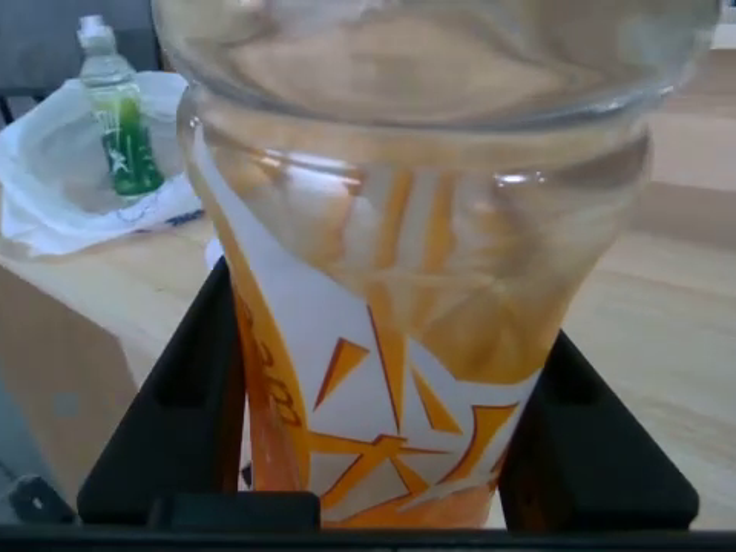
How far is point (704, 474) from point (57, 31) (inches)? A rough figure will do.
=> 43 in.
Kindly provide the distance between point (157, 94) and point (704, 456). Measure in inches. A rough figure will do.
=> 28 in.
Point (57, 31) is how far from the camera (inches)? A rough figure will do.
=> 34 in.
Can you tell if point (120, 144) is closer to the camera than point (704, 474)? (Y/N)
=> N.
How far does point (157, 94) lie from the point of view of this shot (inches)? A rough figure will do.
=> 27 in.
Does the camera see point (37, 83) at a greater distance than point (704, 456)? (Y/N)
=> Y.
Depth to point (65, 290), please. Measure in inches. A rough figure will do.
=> 19 in.
